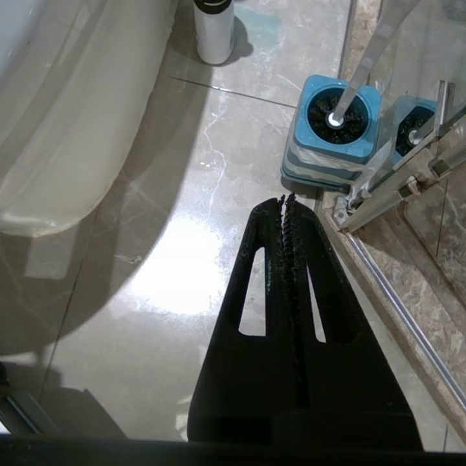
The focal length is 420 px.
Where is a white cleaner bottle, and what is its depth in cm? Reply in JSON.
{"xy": [213, 28], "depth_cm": 58.1}
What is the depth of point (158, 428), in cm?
56.0
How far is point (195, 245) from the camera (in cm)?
61.2
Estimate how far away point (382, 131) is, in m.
0.46
